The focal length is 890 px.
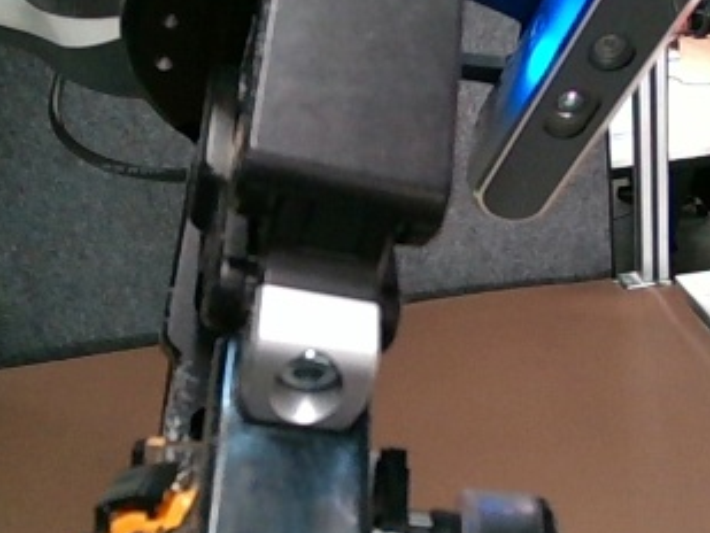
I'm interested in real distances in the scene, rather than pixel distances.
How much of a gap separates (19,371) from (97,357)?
118 mm

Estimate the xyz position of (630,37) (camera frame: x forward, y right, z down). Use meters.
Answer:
(0.174, 0.055, -0.046)

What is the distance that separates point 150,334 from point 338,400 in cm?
132.8

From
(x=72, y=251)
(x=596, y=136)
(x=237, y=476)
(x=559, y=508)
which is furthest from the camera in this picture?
(x=72, y=251)

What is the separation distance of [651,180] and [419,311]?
392 mm

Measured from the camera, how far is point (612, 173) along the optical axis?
1.334 m

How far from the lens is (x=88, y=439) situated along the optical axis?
1.144 meters

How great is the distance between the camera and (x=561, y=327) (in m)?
1.236

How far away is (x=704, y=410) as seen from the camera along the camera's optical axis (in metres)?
1.002

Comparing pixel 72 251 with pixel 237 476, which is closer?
pixel 237 476

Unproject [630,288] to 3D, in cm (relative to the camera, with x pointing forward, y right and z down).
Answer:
(132.1, 41.6, 3.3)

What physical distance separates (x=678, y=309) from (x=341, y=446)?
47.23 inches

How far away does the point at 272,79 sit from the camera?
0.129m

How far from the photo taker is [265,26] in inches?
5.22

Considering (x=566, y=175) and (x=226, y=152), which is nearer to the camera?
(x=226, y=152)

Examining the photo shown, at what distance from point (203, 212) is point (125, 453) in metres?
0.999

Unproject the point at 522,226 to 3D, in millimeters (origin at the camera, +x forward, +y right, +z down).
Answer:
(1364, 259, -62)

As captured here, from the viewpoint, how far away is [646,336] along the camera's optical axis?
1.180m

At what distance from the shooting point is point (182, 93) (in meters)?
0.200

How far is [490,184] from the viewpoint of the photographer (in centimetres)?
20.9

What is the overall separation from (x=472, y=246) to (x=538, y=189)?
117.7 cm

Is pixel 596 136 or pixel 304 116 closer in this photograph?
pixel 304 116

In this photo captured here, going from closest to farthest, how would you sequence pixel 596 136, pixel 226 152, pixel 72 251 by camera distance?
pixel 226 152 → pixel 596 136 → pixel 72 251
